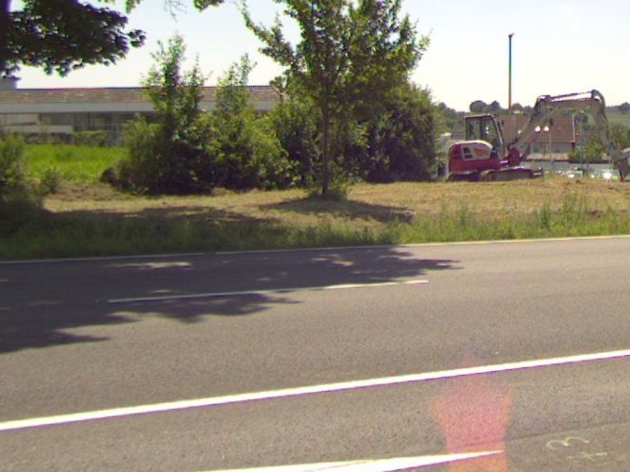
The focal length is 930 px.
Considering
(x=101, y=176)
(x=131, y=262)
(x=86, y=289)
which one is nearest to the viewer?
(x=86, y=289)

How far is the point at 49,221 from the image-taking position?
15505mm

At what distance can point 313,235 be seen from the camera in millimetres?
14176

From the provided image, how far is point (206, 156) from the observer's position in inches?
1225

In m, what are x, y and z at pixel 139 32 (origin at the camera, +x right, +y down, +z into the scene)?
(-2.99, -3.40, 16.68)

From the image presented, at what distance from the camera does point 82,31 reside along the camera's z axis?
50.6ft

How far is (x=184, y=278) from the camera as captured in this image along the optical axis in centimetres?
969

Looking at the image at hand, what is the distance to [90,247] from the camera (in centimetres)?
1318

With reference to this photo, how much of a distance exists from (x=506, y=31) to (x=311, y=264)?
3246 centimetres

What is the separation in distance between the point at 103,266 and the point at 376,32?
11074 millimetres

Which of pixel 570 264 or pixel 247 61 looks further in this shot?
pixel 247 61

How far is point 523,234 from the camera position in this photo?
1399 cm

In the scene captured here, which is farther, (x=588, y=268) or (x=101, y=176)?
(x=101, y=176)

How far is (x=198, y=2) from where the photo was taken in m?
22.2

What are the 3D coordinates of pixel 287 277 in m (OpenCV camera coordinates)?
(-0.25, 0.39, 9.63)

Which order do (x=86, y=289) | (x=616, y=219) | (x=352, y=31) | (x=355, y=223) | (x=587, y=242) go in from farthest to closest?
(x=352, y=31) > (x=355, y=223) > (x=616, y=219) > (x=587, y=242) > (x=86, y=289)

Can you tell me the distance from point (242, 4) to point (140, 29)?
16.4 ft

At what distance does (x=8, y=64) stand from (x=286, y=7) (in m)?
7.87

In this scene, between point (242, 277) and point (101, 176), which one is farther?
point (101, 176)

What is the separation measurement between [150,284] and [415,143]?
94.0ft

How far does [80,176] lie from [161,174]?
239 centimetres

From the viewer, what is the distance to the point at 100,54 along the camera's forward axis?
17.5m

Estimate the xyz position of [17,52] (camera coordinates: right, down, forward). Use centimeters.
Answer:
(-467, -288, 1587)
